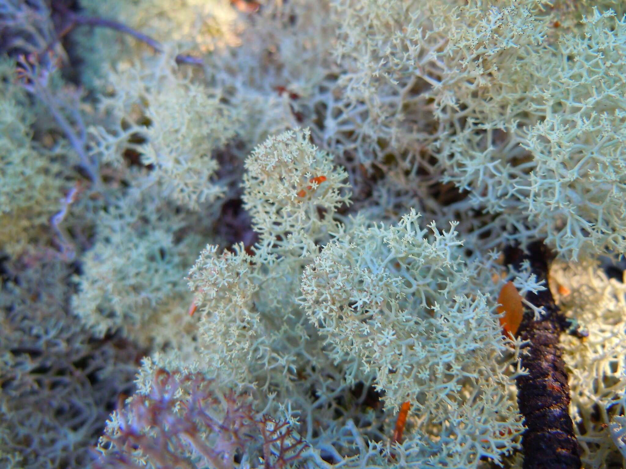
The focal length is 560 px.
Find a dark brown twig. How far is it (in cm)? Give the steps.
Location: (114, 25)
Opposite edges: (56, 8), (201, 59)
Size in the image = sqrt((201 - 56)^2 + (59 - 8)^2) = 154 px
Actual size: about 3.6 cm
Depth = focal length * actual size / size in the image = 560 * 3.6 / 154 = 13.1 cm
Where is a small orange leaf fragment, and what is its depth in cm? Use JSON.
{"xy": [510, 308], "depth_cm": 9.6}
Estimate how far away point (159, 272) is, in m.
0.113
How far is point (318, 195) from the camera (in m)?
0.099
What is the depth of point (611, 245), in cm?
9.3
